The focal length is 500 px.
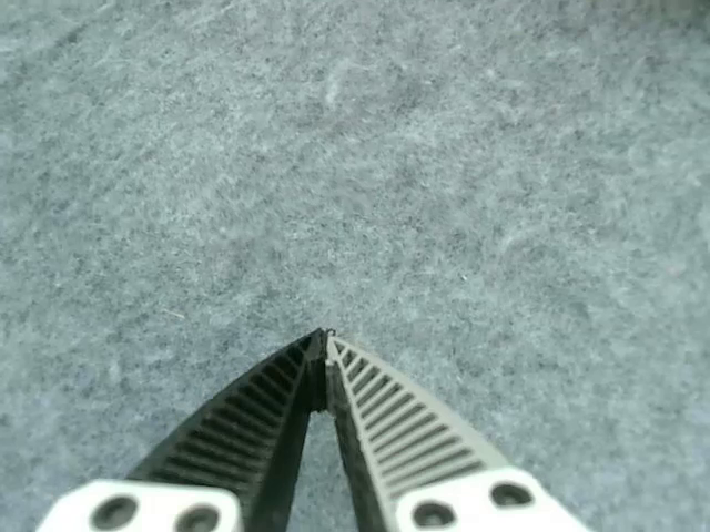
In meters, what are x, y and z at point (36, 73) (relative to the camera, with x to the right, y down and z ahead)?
(-0.102, -0.062, 0.161)

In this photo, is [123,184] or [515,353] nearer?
[515,353]

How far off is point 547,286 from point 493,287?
1.4 centimetres

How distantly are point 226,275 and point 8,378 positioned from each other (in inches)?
2.93

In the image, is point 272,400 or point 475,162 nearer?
point 272,400

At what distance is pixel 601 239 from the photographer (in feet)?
0.43

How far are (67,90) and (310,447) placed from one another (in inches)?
5.23

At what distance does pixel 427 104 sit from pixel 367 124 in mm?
18

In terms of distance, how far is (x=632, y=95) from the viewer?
0.13m

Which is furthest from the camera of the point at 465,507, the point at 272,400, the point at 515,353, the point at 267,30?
the point at 267,30

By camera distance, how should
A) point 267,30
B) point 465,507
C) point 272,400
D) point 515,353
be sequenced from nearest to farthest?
point 465,507 → point 272,400 → point 515,353 → point 267,30

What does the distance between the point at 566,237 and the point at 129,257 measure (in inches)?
4.88

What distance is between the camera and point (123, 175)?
152 mm

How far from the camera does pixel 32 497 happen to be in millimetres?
145

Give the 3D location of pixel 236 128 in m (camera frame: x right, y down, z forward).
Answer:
(-0.035, -0.041, 0.149)

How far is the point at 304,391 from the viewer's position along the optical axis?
0.11m

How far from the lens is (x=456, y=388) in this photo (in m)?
0.13

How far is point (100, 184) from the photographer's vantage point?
153 mm

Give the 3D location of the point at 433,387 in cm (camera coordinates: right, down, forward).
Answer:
(2.1, 3.2, 13.3)

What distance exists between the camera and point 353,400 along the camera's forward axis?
0.335ft

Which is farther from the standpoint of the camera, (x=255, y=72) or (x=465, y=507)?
(x=255, y=72)

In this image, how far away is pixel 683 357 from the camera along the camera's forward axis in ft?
0.41

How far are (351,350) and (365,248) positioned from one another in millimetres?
33
